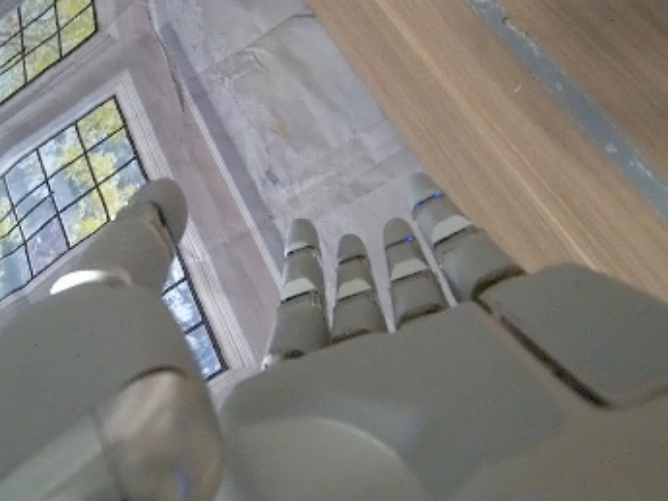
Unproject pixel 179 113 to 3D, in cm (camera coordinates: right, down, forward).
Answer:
(-20.8, -16.9, 54.7)

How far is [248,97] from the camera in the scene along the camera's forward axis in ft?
1.78

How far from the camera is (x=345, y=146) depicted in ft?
1.69

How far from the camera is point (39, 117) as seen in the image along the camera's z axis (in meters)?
0.59

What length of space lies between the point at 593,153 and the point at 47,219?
606 mm

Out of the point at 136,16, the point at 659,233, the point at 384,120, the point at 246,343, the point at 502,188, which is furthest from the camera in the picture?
the point at 136,16

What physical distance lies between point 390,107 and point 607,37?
0.31m

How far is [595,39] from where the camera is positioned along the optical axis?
0.20 m

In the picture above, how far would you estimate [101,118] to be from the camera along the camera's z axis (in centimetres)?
56.5

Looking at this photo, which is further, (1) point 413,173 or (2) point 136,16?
(2) point 136,16

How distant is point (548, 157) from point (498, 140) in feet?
0.16

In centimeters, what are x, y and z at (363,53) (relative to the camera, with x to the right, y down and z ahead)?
(3.0, -20.3, 47.7)

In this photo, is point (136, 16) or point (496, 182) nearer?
point (496, 182)

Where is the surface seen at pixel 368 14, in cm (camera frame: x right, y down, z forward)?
(3.1, -20.5, 40.3)

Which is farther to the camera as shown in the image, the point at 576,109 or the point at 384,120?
the point at 384,120

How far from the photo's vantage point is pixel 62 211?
54.1 centimetres

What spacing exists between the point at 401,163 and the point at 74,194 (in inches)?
16.86

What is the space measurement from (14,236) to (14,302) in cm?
8.8

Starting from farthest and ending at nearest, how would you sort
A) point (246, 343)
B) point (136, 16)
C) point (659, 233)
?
point (136, 16), point (246, 343), point (659, 233)

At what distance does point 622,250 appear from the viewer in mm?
269

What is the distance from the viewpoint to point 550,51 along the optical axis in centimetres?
22.4

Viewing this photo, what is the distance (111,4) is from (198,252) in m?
0.41

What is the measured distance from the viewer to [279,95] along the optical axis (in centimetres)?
54.1
